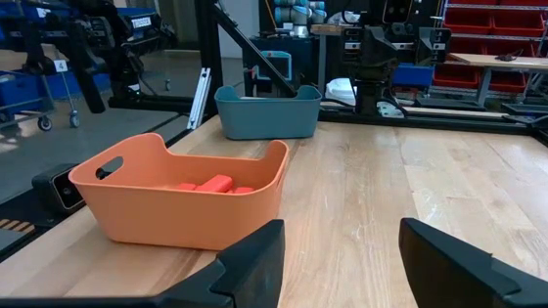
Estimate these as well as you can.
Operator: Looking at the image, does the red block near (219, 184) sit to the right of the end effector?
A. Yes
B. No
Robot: B
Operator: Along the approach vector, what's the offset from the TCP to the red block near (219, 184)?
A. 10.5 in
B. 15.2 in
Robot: A
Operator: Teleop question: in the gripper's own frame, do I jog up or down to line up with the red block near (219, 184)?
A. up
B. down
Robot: B
